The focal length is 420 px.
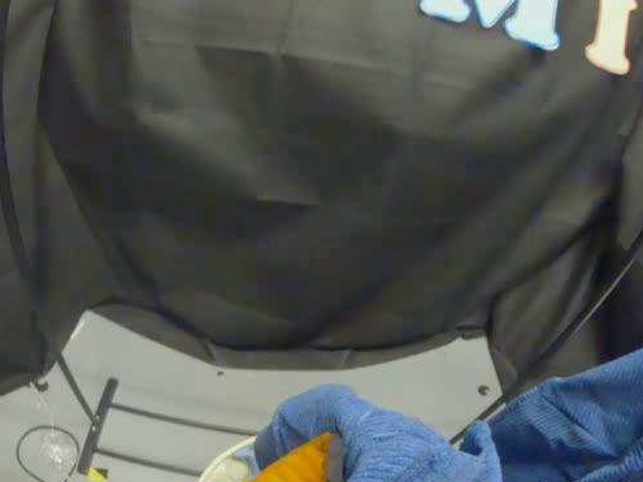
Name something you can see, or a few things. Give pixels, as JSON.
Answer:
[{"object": "blue ribbed garment", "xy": [600, 412]}]

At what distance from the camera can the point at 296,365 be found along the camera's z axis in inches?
43.99

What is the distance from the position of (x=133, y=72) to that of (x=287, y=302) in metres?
0.765

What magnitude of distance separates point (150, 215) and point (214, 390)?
0.529 metres

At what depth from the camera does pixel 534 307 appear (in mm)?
1283

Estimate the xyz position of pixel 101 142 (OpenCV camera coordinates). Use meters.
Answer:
(-0.523, -0.258, 0.856)

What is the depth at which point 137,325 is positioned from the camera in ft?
3.510

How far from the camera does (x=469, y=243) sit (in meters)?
1.102

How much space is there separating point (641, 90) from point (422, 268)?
914mm

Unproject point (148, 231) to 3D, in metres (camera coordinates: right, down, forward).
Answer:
(-0.442, -0.023, 0.993)

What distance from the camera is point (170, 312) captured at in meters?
1.098

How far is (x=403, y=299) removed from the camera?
1177 mm

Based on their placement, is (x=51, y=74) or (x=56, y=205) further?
(x=56, y=205)

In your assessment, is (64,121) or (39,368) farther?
(39,368)

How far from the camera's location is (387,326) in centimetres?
121.7

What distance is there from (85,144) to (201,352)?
68.3 cm

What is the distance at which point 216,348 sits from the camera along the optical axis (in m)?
1.089

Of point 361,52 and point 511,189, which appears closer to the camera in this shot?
point 361,52
